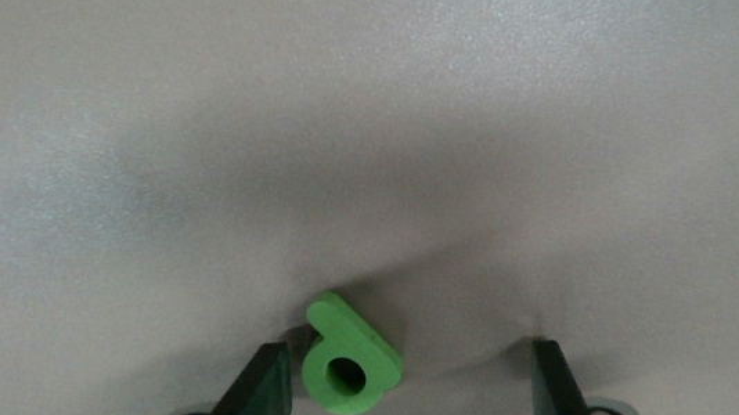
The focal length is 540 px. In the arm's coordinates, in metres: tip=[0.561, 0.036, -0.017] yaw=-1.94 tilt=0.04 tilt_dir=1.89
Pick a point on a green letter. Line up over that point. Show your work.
Green letter: pixel (349, 357)
Where the gripper would land: (410, 360)
Error right in the picture ≈ -0.015 m
Error up in the picture ≈ 0.010 m
Picture right, in the arm's axes = (cos(yaw), sin(yaw)) = (cos(-1.94), sin(-1.94)) = (-0.361, -0.933)
Picture up, in the arm's axes = (-sin(yaw), cos(yaw)) = (0.933, -0.361)
Move = error right * picture right + error up * picture up = -0.015 * (-0.361, -0.933) + 0.010 * (0.933, -0.361) = (0.015, 0.010) m
Goal = tip + move = (0.561, 0.036) + (0.015, 0.010) = (0.576, 0.046) m
Length of the move = sqrt(0.015^2 + 0.010^2) = 0.018 m
Lined up before moving (within 0.02 m)? 0.018 < 0.02, so yes
